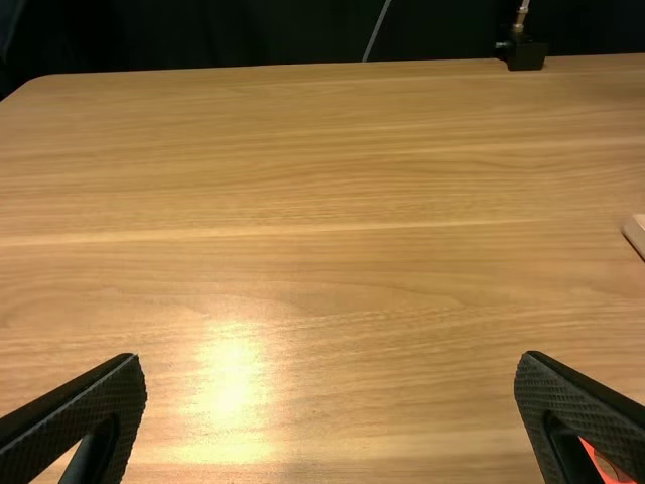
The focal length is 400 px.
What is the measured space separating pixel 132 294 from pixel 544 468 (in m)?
0.26

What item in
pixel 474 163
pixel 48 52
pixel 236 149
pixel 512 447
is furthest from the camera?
pixel 48 52

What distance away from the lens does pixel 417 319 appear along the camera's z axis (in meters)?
0.25

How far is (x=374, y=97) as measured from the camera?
0.48 m

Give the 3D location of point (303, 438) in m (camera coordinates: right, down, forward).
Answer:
(-0.011, 0.100, 0.198)

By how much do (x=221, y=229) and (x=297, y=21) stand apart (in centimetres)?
49.7

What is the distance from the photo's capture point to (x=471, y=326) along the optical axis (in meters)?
0.24

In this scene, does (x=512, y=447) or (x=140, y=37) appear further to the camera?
(x=140, y=37)

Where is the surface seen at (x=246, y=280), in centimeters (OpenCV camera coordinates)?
(-5.5, 2.8, 27.5)

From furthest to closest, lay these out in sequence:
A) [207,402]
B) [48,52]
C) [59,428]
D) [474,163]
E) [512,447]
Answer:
[48,52], [474,163], [207,402], [512,447], [59,428]

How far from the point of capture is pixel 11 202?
1.138 ft

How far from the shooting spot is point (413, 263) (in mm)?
282

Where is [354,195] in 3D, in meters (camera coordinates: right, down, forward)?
(0.025, -0.039, 0.342)

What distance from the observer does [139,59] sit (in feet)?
2.27

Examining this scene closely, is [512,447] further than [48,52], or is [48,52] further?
[48,52]

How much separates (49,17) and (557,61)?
2.480 ft

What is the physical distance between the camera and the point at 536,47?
516mm

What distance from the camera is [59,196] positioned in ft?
1.15

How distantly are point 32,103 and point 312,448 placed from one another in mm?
548

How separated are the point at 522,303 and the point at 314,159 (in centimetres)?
22.4

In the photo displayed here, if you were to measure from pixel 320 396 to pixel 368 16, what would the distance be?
2.084 ft

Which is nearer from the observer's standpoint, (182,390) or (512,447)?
(512,447)

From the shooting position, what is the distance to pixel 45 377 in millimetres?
225
